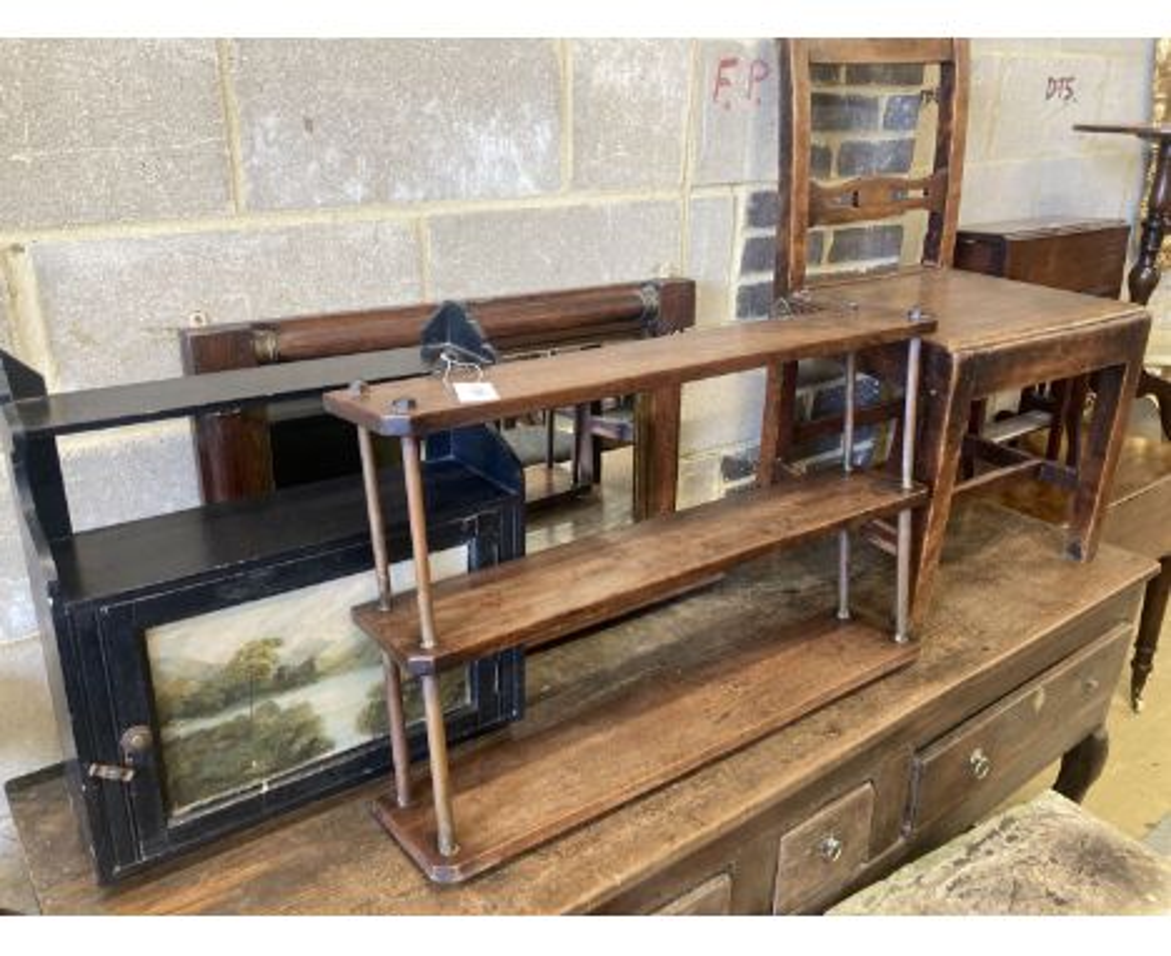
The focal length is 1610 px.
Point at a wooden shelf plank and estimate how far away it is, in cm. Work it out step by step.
Location: (626, 371)
Endpoints: (331, 411), (932, 321)
Apparent size = √((932 − 331)² + (411 − 321)²) = 608 px
True size ≈ 72.8 cm
Depth = focal length × true size ÷ apparent size = 1610 × 72.8 ÷ 608 = 192.8 cm
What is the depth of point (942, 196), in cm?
275.3
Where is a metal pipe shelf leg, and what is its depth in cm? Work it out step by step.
Location: (429, 641)
Endpoints: (409, 436), (449, 852)
Apparent size = √((449 − 409)² + (852 − 436)²) = 418 px
True size ≈ 48.0 cm
Depth = focal length × true size ÷ apparent size = 1610 × 48.0 ÷ 418 = 184.9 cm
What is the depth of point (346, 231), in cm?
212.6
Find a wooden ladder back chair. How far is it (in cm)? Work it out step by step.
Location: (959, 306)
Endpoints: (794, 41), (1074, 556)
Apparent size = √((1074 − 794)² + (556 − 41)²) = 586 px
True size ≈ 91.1 cm
Depth = focal length × true size ÷ apparent size = 1610 × 91.1 ÷ 586 = 250.3 cm
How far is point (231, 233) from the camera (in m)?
2.035
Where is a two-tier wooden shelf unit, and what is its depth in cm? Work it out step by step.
Location: (616, 586)
Endpoints: (376, 812), (932, 321)
Apparent size = √((932 − 376)² + (812 − 321)²) = 742 px
True size ≈ 92.5 cm
Depth = focal length × true size ÷ apparent size = 1610 × 92.5 ÷ 742 = 200.7 cm
